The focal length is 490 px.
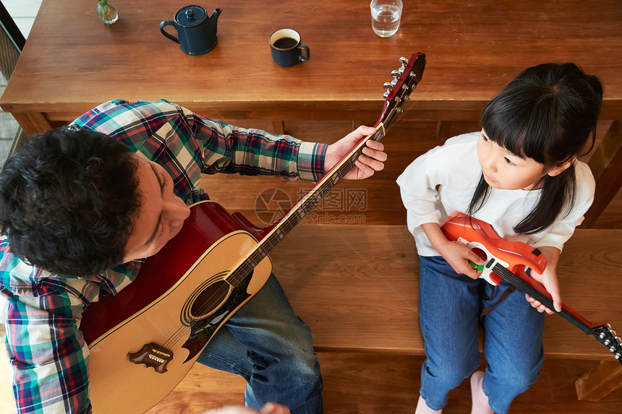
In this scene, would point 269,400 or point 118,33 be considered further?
point 118,33

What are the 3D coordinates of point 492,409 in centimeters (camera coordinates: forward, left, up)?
(138, -51, -57)

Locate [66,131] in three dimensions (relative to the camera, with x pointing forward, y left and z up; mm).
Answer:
(783, 391, 121)

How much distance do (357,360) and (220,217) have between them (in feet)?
2.71

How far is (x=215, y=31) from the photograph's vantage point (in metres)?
1.47

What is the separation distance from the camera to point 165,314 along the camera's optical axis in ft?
3.51

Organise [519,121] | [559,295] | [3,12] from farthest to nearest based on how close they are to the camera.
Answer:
[3,12] > [559,295] > [519,121]

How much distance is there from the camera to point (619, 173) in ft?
5.33

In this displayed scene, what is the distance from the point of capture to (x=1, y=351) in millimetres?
1455

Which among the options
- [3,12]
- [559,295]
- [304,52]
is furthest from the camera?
[3,12]

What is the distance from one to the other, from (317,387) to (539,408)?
744mm

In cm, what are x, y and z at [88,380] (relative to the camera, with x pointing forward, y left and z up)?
(98, 45, -35)

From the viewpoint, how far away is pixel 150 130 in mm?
1057

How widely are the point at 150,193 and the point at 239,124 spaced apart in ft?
4.47

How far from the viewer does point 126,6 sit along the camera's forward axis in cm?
161

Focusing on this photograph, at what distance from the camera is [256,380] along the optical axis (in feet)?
4.18

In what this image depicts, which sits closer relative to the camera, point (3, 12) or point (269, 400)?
point (269, 400)

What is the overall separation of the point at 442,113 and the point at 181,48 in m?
0.80

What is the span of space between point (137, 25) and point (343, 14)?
65cm

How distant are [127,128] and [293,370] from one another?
0.71 m

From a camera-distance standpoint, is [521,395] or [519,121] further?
[521,395]

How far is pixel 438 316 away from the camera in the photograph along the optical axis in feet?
4.13

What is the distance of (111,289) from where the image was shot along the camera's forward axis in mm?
1009
